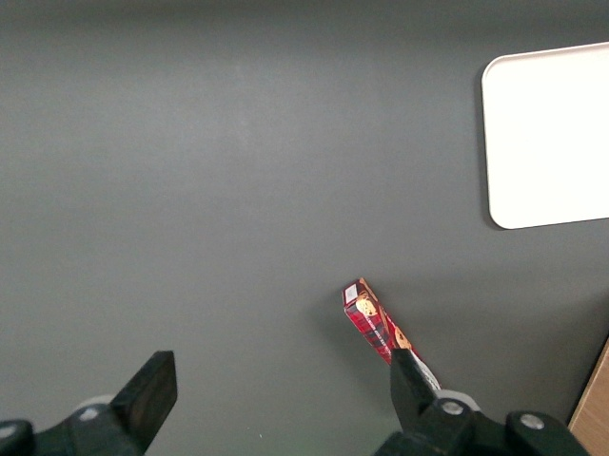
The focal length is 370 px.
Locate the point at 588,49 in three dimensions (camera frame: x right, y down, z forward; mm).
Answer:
(426, -278, 558)

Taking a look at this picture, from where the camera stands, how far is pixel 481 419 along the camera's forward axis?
0.103 m

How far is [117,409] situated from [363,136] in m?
0.532

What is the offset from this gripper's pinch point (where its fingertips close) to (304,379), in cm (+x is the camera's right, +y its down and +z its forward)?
(0.8, 20.2, 47.4)

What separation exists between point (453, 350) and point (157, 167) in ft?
1.894

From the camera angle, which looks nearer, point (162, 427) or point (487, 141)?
point (487, 141)

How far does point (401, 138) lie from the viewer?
0.579m

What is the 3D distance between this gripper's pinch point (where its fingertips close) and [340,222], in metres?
0.445

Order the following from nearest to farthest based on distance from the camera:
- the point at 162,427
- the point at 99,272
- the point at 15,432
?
the point at 15,432 → the point at 99,272 → the point at 162,427

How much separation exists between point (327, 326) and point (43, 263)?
489 mm

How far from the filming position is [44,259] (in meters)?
0.614

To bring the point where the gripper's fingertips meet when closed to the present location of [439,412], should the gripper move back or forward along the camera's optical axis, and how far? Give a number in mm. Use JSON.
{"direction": "back", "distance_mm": 63}

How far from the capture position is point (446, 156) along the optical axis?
22.88 inches

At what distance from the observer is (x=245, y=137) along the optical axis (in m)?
0.582

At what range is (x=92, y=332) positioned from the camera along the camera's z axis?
2.068 feet

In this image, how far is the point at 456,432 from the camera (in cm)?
9.2

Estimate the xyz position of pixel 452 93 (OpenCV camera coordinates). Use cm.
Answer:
(22.5, -21.6, 56.9)

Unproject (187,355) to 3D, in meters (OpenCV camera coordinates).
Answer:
(-0.206, 0.212, 0.634)

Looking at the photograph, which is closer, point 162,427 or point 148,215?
point 148,215

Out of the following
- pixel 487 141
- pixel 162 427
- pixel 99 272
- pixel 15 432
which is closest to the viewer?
pixel 15 432

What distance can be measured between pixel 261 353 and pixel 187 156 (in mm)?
351

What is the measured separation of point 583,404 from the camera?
618mm

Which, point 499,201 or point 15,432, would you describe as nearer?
point 15,432

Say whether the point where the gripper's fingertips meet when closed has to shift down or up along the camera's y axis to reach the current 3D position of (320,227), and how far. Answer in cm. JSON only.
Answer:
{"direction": "up", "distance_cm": 6.1}

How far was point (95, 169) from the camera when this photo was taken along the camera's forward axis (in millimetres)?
591

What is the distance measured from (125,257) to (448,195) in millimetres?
539

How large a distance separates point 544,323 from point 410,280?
240 millimetres
